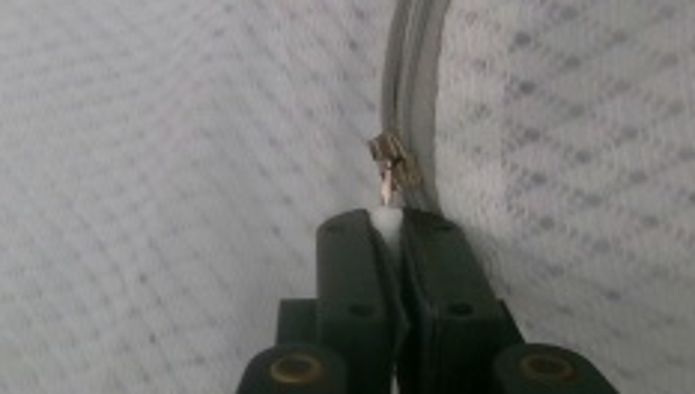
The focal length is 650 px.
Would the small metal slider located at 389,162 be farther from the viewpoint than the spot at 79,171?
no
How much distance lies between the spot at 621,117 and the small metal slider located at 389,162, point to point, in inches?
2.0
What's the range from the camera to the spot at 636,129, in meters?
0.130
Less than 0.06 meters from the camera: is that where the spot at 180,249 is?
no
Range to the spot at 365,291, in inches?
3.2
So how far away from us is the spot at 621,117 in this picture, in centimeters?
13.1
